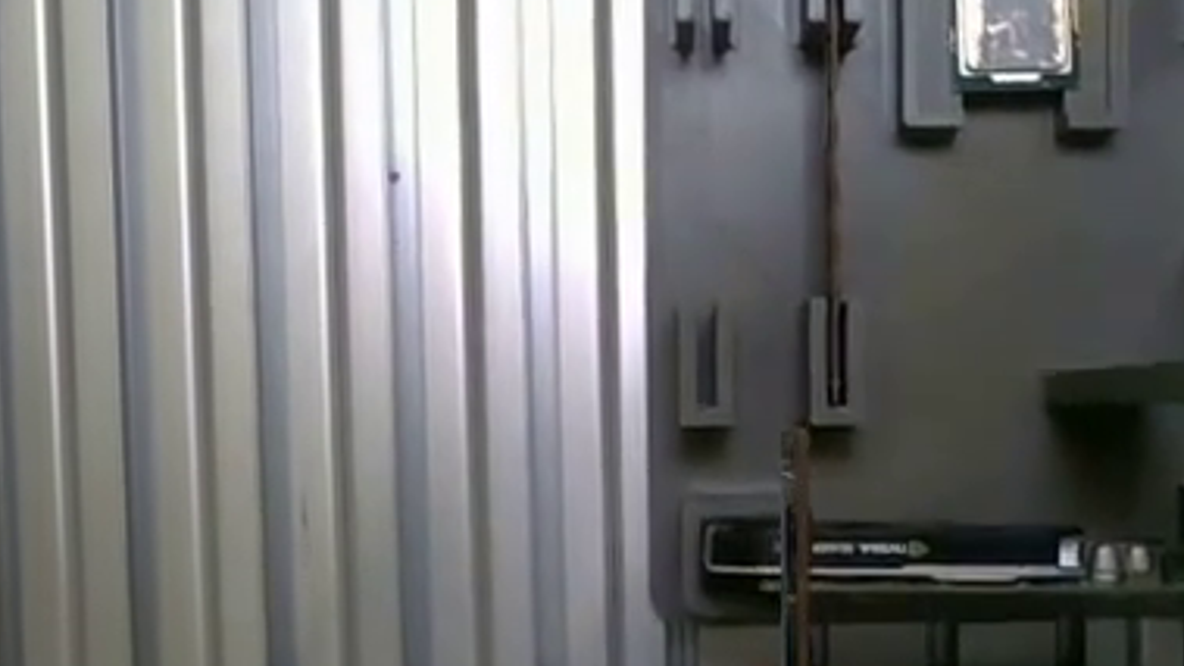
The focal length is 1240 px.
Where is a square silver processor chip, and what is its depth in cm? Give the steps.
Location: (1013, 1)
Opposite edges: (954, 25), (1073, 25)
Size in the image = 1073 - 954 = 119 px
Real size ≈ 3.4 cm
Distance from the camera = focal length × real size / size in the image = 1240 × 3.4 / 119 = 35.4 cm
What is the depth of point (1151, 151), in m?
0.36
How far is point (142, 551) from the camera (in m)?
0.36
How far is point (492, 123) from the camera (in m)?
0.36
